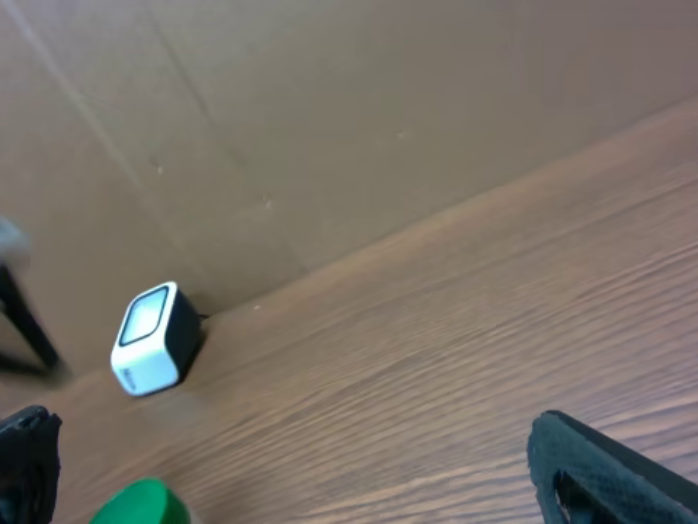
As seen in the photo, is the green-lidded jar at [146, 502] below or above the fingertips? Below.
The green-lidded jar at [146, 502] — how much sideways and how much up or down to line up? Left by 96 mm; down by 177 mm.
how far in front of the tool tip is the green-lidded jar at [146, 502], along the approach 122 mm.
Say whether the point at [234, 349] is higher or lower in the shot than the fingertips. Higher.
